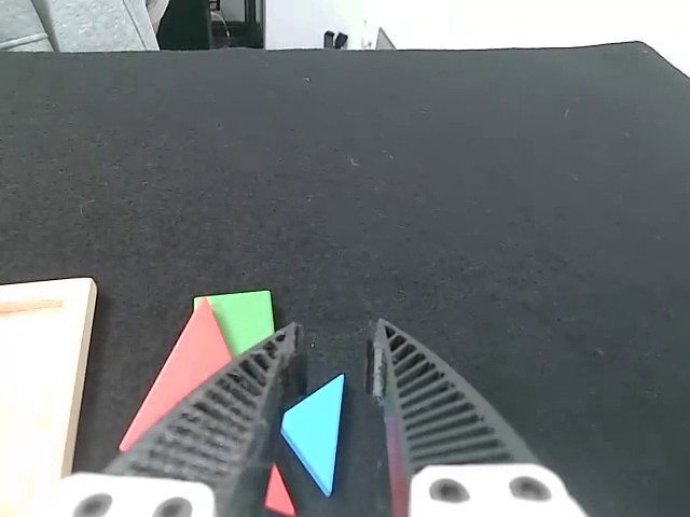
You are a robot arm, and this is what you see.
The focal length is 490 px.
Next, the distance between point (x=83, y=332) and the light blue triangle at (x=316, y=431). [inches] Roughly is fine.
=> 4in
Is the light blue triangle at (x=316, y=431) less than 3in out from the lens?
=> no
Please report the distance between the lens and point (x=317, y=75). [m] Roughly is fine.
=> 0.35m
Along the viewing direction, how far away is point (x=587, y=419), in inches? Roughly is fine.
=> 8in
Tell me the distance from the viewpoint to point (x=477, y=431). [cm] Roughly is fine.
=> 9cm
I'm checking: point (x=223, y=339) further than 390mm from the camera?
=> no
